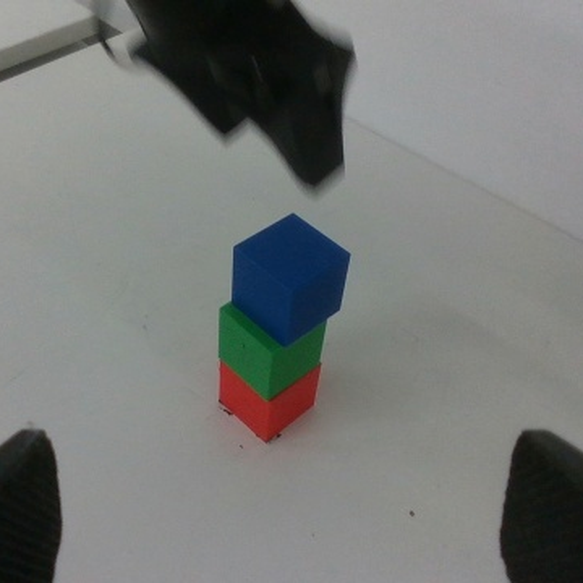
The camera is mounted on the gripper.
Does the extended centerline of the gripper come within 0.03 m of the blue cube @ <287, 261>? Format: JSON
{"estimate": false}

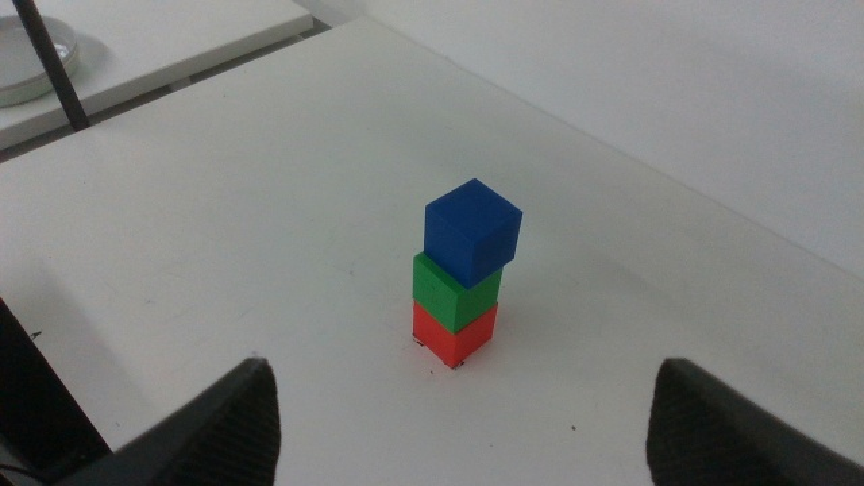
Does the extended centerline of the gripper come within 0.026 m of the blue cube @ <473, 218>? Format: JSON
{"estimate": false}

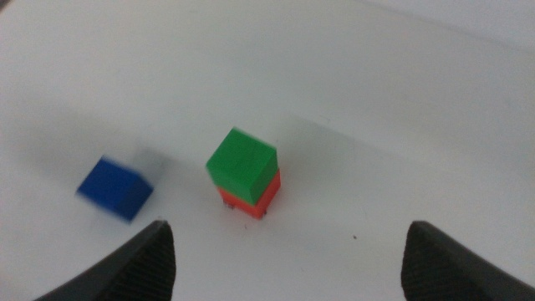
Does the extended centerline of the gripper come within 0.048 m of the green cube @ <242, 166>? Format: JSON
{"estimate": false}

